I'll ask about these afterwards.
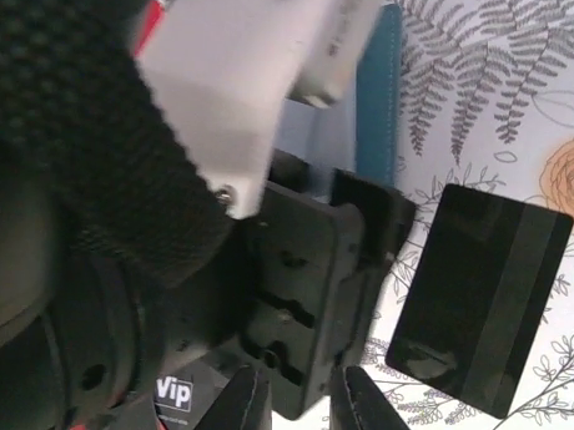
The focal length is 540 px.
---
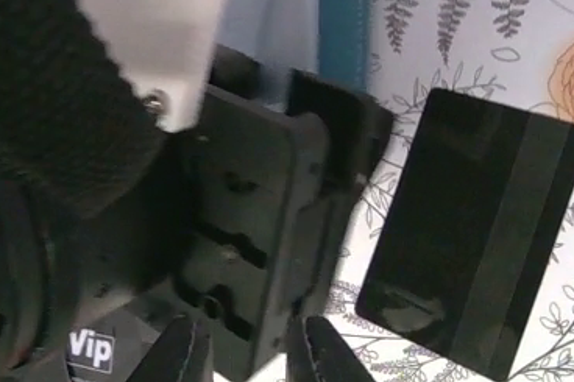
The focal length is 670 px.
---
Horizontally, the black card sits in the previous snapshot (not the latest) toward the right.
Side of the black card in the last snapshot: right.
